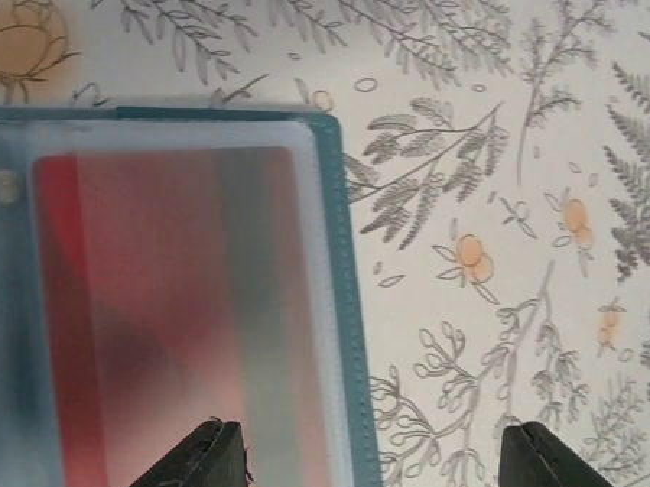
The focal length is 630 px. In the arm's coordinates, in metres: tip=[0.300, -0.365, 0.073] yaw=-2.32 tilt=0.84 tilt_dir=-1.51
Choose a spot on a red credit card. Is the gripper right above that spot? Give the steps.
Red credit card: pixel (171, 249)
Where the gripper would land: (237, 414)
Offset right in the picture ≈ -0.015 m
Offset up in the picture ≈ 0.035 m
Picture right, in the arm's axes = (cos(yaw), sin(yaw)) = (cos(-2.32), sin(-2.32)) = (-0.681, -0.732)
Picture up, in the arm's axes = (-sin(yaw), cos(yaw)) = (0.732, -0.681)
Move = offset right × picture right + offset up × picture up = -0.015 × (-0.681, -0.732) + 0.035 × (0.732, -0.681) = (0.036, -0.013) m
Goal = tip + move = (0.300, -0.365) + (0.036, -0.013) = (0.336, -0.378) m
Distance to move = √(0.036² + (-0.013)²) = 0.038 m
Lined up (within 0.02 m)? 0.038 ≥ 0.02, so no
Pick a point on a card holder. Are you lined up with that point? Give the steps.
Card holder: pixel (48, 288)
Where the gripper would land: (237, 414)
Offset right in the picture ≈ -0.039 m
Offset up in the picture ≈ 0.027 m
Picture right, in the arm's axes = (cos(yaw), sin(yaw)) = (cos(-2.32), sin(-2.32)) = (-0.681, -0.732)
Picture up, in the arm's axes = (-sin(yaw), cos(yaw)) = (0.732, -0.681)
Move = offset right × picture right + offset up × picture up = -0.039 × (-0.681, -0.732) + 0.027 × (0.732, -0.681) = (0.046, 0.010) m
Goal = tip + move = (0.300, -0.365) + (0.046, 0.010) = (0.346, -0.355) m
Distance to move = √(0.046² + 0.010²) = 0.047 m
Lined up (within 0.02 m)? 0.047 ≥ 0.02, so no
